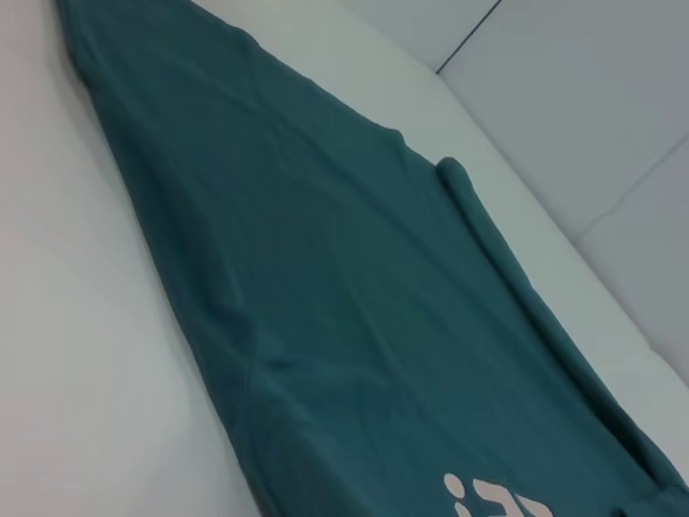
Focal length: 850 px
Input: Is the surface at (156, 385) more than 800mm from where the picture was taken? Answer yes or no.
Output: no
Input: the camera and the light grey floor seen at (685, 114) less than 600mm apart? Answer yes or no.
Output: no
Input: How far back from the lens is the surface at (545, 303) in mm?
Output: ~810mm
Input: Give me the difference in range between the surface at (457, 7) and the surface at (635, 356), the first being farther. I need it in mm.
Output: ~386mm
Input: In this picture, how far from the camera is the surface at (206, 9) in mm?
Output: ~726mm
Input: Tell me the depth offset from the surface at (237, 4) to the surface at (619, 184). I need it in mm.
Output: ~302mm
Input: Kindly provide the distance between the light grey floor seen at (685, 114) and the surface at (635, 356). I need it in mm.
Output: ~350mm
